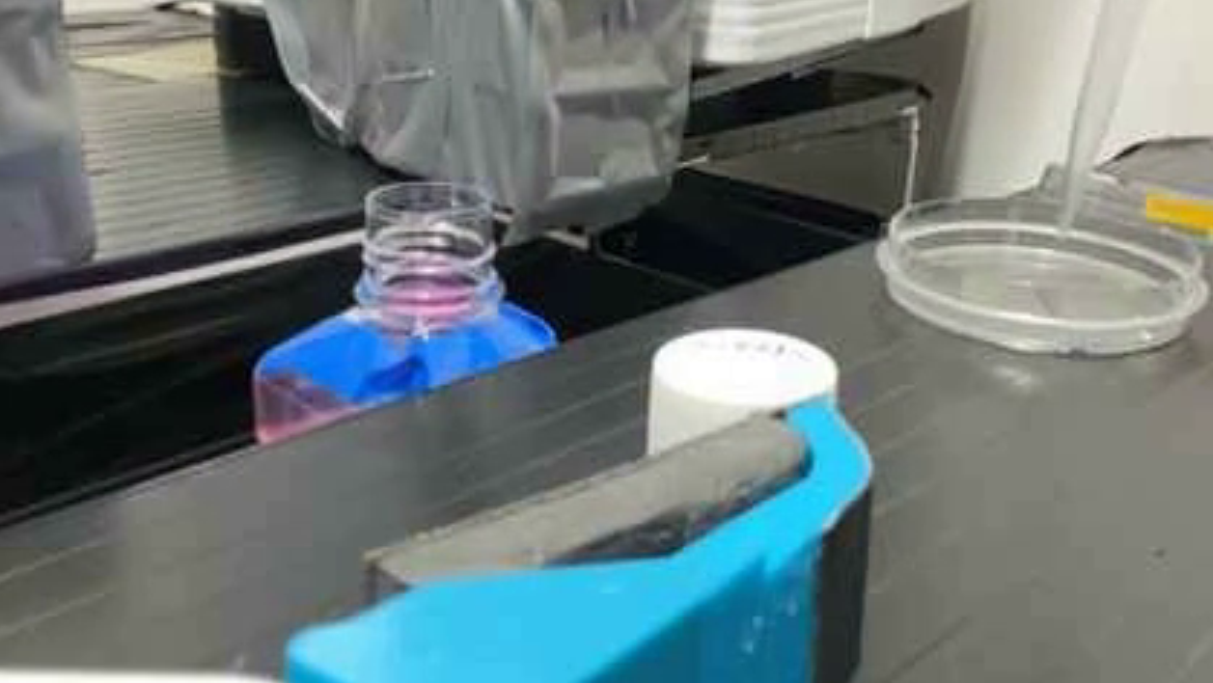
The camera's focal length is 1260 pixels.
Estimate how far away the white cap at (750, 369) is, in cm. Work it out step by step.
True span ≈ 3.9 cm
Edge pixels: (649, 400), (821, 349)
Span in the image = √((821 − 649)² + (400 − 349)²) = 179 px
Depth = focal length × true span ÷ span in the image = 1260 × 3.9 ÷ 179 = 27.5 cm
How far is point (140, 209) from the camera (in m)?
0.428
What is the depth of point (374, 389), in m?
0.320
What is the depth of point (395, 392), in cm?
31.9
